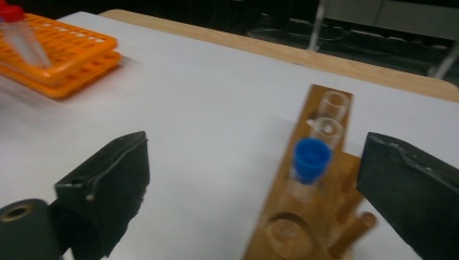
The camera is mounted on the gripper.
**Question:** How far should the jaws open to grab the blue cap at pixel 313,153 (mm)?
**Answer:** Around 15 mm, I'd say.

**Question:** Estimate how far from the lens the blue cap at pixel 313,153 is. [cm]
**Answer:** Somewhere near 10.6 cm.

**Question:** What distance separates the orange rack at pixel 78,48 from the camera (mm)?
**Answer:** Estimated at 343 mm.

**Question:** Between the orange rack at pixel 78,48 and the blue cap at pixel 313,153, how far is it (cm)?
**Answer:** approx 37.5 cm

